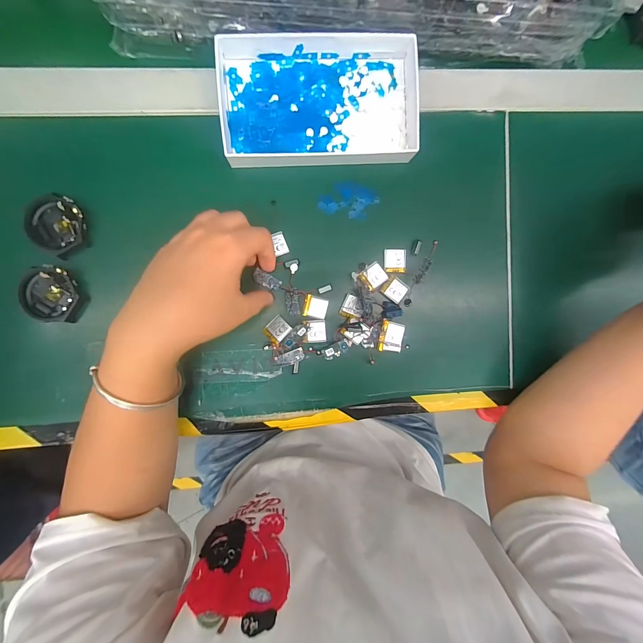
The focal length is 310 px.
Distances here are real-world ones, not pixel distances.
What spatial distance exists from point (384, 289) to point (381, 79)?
0.654 feet

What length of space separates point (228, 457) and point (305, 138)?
42.5 cm

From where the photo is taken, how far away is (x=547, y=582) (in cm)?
21.2

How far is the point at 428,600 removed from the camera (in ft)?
0.676

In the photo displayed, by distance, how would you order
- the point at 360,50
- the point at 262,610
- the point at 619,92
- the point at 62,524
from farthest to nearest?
the point at 619,92, the point at 360,50, the point at 62,524, the point at 262,610

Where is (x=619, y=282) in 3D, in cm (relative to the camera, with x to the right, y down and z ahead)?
(34.1, -4.4, 35.4)

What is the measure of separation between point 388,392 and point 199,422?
0.622 feet

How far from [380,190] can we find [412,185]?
0.111 feet

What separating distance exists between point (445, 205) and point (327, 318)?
0.165m

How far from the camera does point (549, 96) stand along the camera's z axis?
1.069 feet

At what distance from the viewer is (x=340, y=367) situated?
1.021ft

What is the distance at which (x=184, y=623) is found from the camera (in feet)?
0.605

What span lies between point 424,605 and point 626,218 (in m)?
0.431

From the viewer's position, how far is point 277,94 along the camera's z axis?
0.288 m

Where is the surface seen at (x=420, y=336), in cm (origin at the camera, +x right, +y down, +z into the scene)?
(10.1, 1.6, 31.4)

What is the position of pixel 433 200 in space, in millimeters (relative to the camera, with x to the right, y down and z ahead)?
(112, -122, 311)

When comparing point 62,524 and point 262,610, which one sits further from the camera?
point 62,524

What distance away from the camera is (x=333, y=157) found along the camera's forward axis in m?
0.298

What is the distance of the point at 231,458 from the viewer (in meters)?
0.453

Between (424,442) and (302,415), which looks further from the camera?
(424,442)

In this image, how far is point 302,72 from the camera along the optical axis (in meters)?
0.289

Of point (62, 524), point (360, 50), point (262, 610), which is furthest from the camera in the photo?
point (360, 50)
